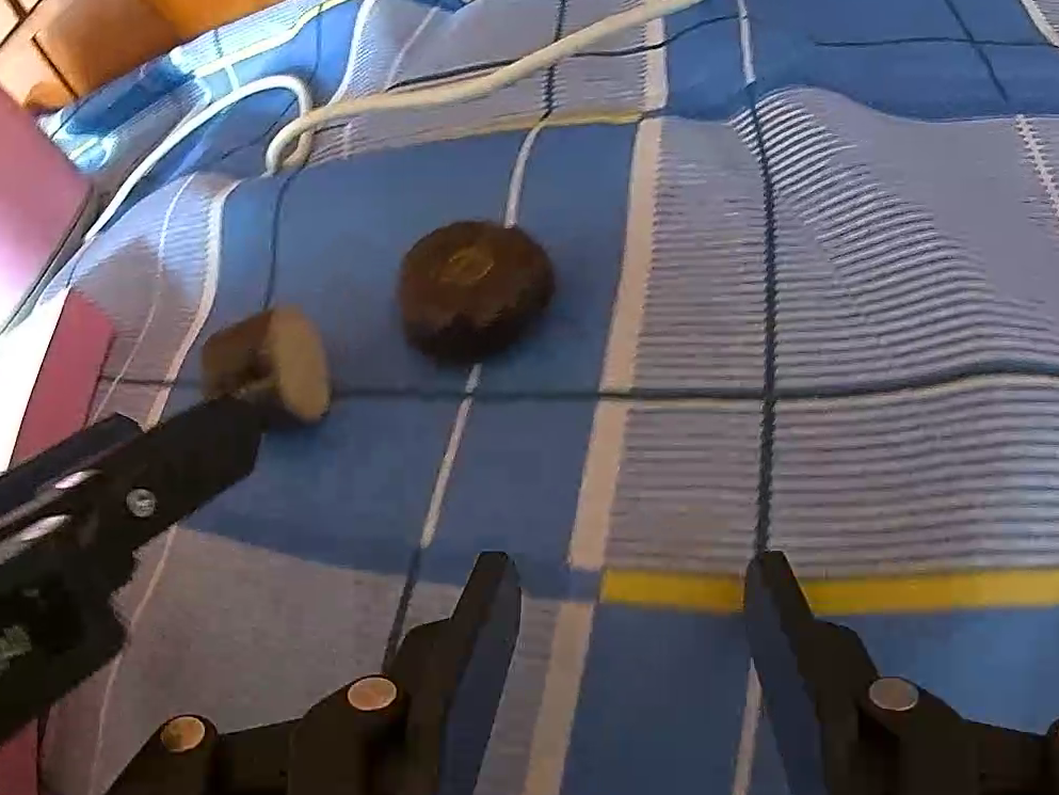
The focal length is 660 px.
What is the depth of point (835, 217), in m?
0.166
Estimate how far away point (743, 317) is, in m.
0.158
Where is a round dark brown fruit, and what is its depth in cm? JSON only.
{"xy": [475, 281], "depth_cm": 16.1}
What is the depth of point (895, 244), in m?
0.158
